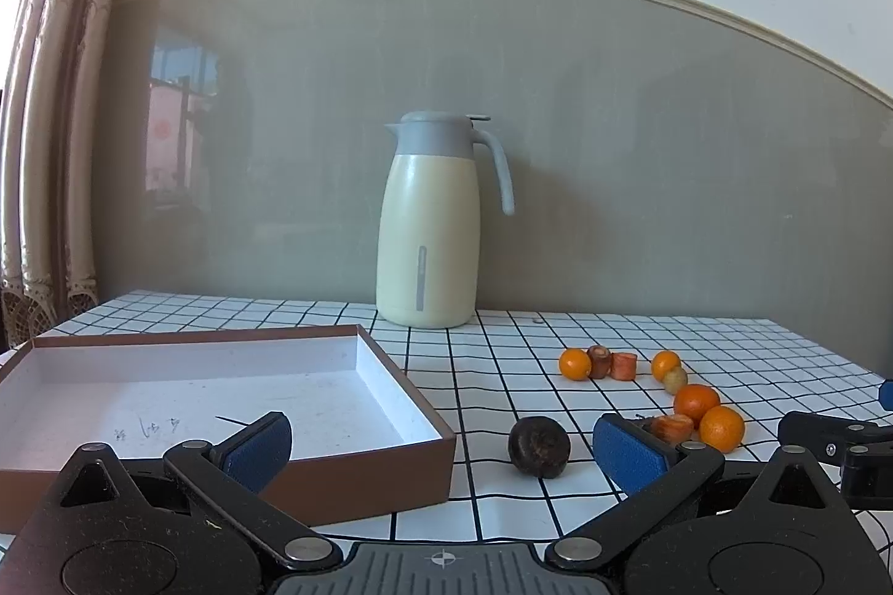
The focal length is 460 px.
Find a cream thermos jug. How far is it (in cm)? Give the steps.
Position in the image: (438, 219)
Opposite edges: (439, 328), (453, 114)
Apparent size = sqrt((453 - 439)^2 + (328 - 114)^2) = 214 px
True size: about 27.2 cm
Depth = focal length * true size / apparent size = 460 * 27.2 / 214 = 58.5 cm
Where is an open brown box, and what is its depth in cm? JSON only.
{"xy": [198, 391], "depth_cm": 35.4}
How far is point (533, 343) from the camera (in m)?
0.56
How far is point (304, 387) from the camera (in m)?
0.39
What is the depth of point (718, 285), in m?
0.73
